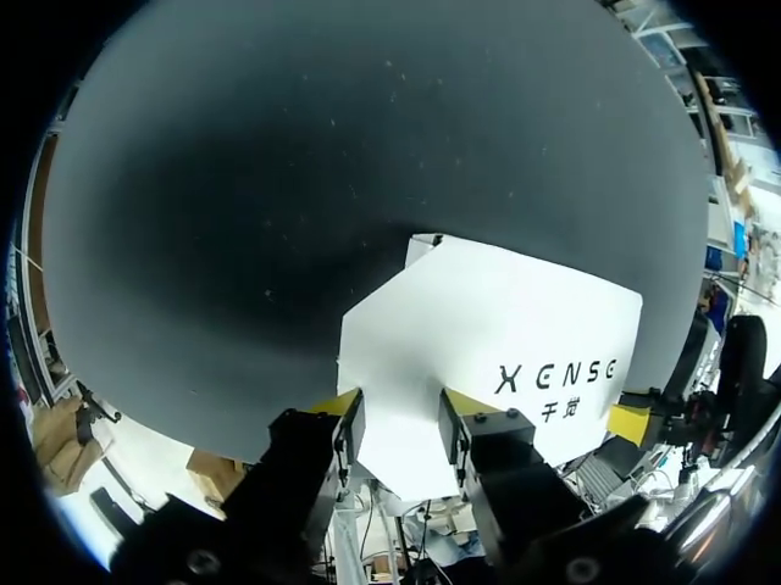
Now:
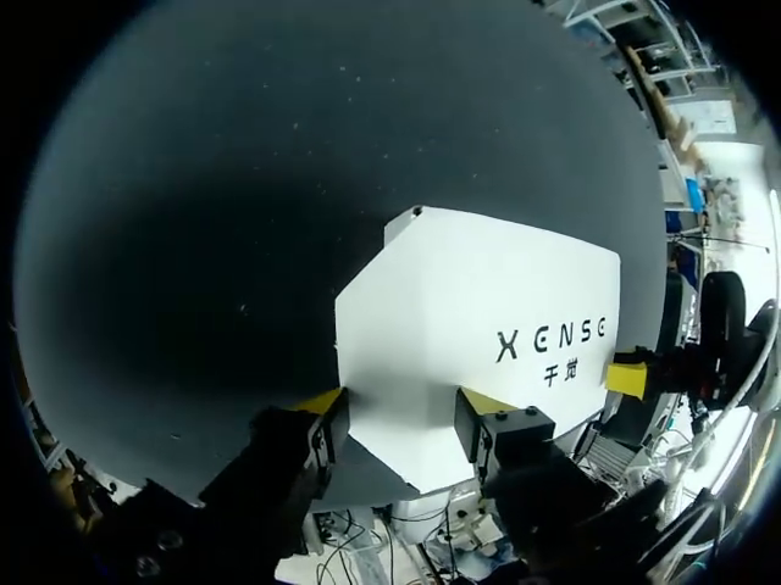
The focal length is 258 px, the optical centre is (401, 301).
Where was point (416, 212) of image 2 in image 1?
[436, 241]
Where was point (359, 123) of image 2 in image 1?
[398, 128]
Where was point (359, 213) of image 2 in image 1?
[386, 222]
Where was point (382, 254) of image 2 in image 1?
[398, 277]
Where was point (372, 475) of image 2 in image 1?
hidden
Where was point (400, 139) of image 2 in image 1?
[438, 150]
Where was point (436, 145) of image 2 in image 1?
[474, 160]
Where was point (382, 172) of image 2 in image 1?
[414, 183]
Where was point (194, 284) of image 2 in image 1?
[224, 266]
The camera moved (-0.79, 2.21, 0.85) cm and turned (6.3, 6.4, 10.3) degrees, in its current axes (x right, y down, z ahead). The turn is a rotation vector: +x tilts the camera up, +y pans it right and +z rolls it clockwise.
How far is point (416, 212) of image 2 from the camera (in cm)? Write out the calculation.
Match in image 1: (436, 241)
Lens distortion: small
Corrected for the turn = (436, 241) rotated by (-6.3, -6.4, -10.3) degrees = (398, 268)
Shift in y = 268 − 212 = 56 px
Pixels from centre = 268 − 301 = -33 px
Depth = (focal length × move down − pixels from centre × move ahead) / shift = (258 × 2.21 − (-33) × 0.85) / 56 = (570.18 − (-28.05)) / 56 = 598.23 / 56 = 10.7 cm
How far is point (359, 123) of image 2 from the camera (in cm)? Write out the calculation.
Match in image 1: (398, 128)
Lens distortion: too large to triangulate
Depth by eye ≈ 12.3 cm
